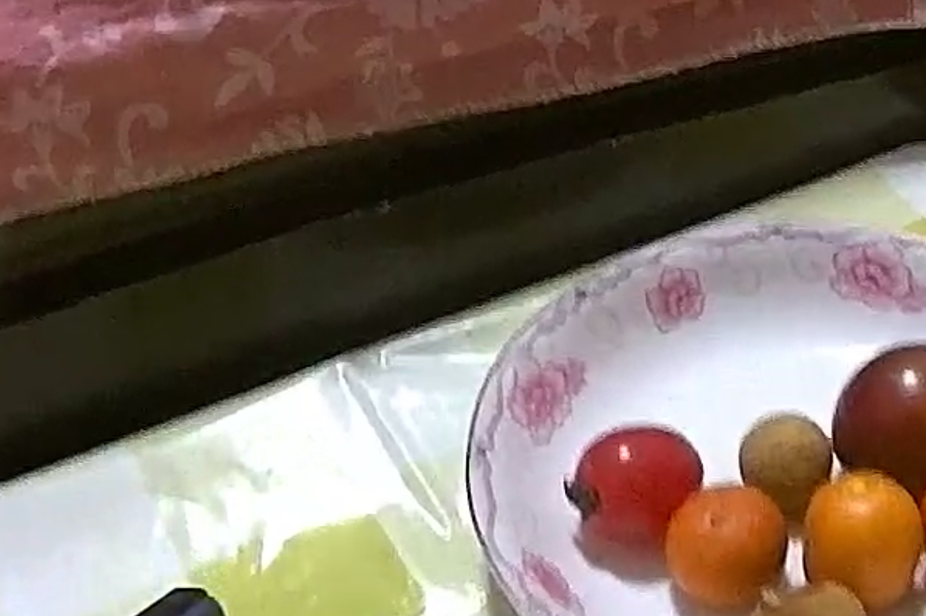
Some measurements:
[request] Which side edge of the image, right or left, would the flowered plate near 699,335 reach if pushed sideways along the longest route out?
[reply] Left.
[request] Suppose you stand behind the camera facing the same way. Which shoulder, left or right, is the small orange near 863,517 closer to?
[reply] Right.
